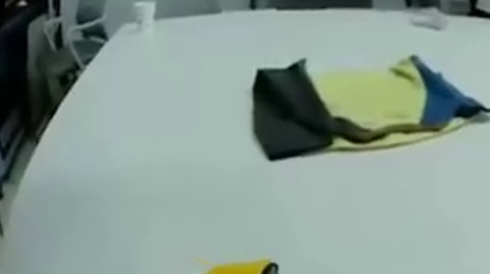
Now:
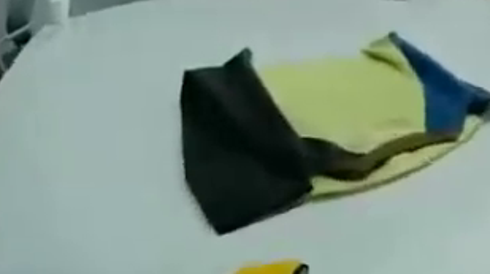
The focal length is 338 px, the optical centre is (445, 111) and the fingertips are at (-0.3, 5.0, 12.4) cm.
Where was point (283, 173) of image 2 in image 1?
[316, 133]
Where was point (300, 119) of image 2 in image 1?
[334, 107]
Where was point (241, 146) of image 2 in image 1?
[293, 118]
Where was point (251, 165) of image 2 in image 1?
[297, 129]
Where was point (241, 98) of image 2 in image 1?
[298, 91]
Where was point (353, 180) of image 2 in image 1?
[360, 143]
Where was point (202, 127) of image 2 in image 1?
[268, 107]
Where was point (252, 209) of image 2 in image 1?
[294, 151]
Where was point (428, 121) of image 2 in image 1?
[423, 116]
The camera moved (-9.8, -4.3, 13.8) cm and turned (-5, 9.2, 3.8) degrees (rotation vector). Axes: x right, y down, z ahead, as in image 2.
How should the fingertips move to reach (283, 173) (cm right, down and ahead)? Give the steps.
In image 1: (316, 133)
Lens distortion: too large to triangulate
Depth ≈ 24.7 cm
Right of the camera ≈ -13.2 cm
Down from the camera ≈ 5.0 cm
From the fingertips = (right, down, depth) - fingertips = (-13.2, 5.0, 24.7) - (-0.3, 5.0, 12.4) = (-12.9, 0.0, 12.3) cm
If I closed now, would that point be between the fingertips? no
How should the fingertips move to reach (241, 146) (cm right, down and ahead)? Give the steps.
In image 1: (293, 118)
Lens distortion: too large to triangulate
Depth ≈ 25.5 cm
Right of the camera ≈ -17.8 cm
Down from the camera ≈ 3.0 cm
From the fingertips = (right, down, depth) - fingertips = (-17.8, 3.0, 25.5) - (-0.3, 5.0, 12.4) = (-17.5, -2.0, 13.1) cm
If I closed now, would that point be between the fingertips? no
